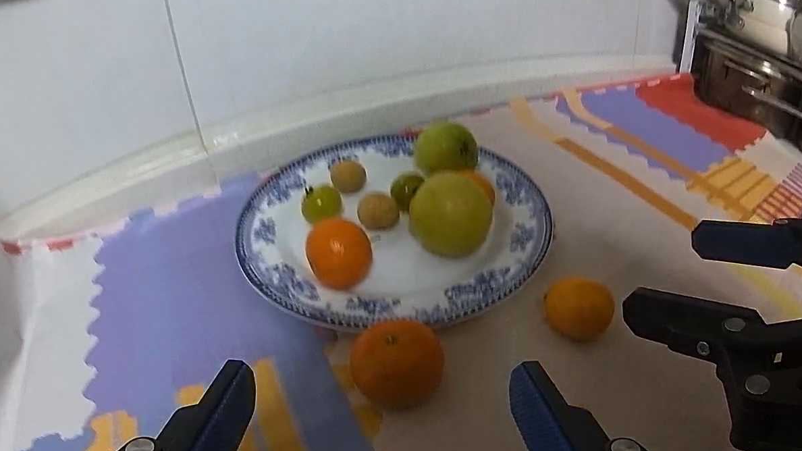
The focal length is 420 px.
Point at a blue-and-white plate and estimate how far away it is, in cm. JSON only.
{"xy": [414, 284], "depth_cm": 23.9}
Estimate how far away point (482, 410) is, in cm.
17.9
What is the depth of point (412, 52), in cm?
35.7
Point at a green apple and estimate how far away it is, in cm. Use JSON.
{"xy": [448, 208], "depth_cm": 23.2}
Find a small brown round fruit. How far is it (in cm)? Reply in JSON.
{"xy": [377, 211], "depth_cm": 27.3}
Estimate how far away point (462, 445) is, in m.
0.167
